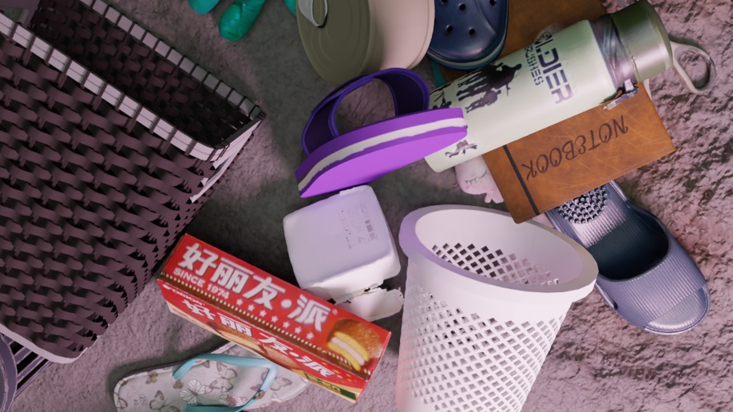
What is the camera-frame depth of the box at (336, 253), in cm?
80.5
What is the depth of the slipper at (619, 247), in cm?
78.0
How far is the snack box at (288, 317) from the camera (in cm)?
77.2
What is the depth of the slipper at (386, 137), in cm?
67.2
